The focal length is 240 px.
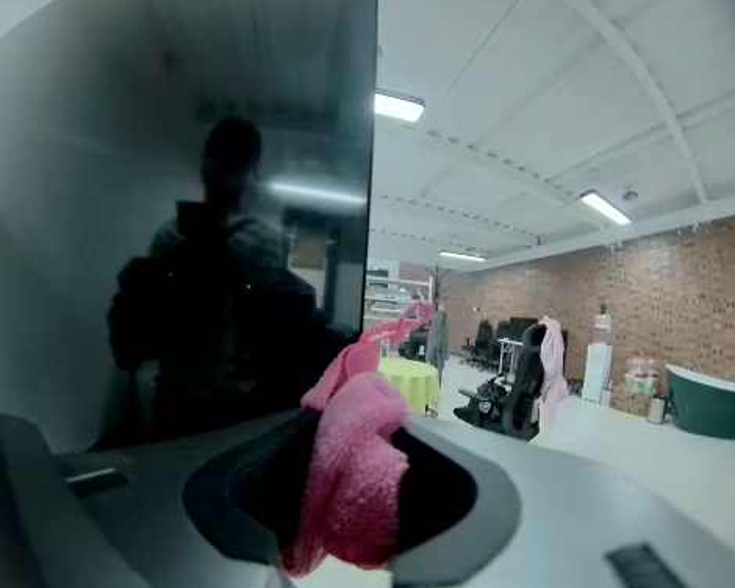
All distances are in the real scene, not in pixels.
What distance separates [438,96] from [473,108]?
0.323 m

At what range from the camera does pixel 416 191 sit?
3141 millimetres

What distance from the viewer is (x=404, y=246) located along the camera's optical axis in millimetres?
4586

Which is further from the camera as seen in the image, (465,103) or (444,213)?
(444,213)

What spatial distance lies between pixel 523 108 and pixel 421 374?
2327 millimetres

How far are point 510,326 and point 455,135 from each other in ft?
11.722

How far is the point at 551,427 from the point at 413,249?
12.518ft

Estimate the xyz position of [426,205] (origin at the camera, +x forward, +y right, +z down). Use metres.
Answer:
(3.531, 0.928, -1.381)

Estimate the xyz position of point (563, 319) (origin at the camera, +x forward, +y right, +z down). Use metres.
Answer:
(3.376, 3.324, 0.433)

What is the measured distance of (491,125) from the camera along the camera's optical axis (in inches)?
68.62

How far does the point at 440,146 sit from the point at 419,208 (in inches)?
61.12

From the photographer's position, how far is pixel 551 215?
3.067 meters

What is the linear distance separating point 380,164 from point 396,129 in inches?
24.60

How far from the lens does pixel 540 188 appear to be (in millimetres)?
2385

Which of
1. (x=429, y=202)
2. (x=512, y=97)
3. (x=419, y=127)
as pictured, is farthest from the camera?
(x=429, y=202)

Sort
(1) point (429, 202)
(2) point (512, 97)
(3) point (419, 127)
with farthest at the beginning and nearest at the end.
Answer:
(1) point (429, 202) → (3) point (419, 127) → (2) point (512, 97)

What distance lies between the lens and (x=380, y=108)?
1.312 meters

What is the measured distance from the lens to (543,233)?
3.819 m

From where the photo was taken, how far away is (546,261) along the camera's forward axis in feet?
12.635

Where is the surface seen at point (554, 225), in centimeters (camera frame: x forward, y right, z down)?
(338.4, 318.8, -114.5)

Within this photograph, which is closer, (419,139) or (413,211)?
(419,139)

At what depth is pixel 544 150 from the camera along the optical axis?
187.0 centimetres

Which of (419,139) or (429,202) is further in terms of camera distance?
(429,202)
